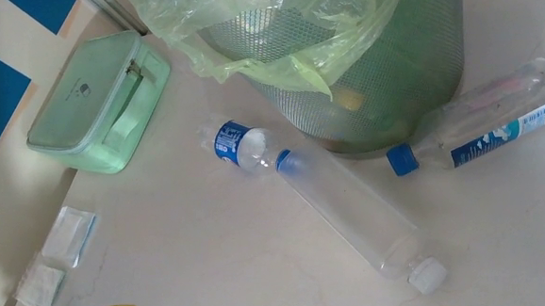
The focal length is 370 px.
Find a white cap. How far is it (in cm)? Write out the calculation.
Pixel: (429, 274)
Edge pixels: (416, 287), (440, 264)
Span in the image = sqrt((440 - 416)^2 + (287 - 264)^2) = 33 px
True span: about 2.9 cm
Depth = focal length * true span / span in the image = 370 * 2.9 / 33 = 32.5 cm
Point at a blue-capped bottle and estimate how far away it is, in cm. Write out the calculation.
Pixel: (517, 103)
Edge pixels: (465, 93), (492, 149)
Span in the image = sqrt((492 - 465)^2 + (149 - 93)^2) = 62 px
True span: about 5.9 cm
Depth = focal length * true span / span in the image = 370 * 5.9 / 62 = 35.2 cm
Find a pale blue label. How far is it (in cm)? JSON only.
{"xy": [536, 119], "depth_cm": 33.2}
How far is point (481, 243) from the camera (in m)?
0.342
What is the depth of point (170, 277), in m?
0.515
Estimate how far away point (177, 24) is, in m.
0.218
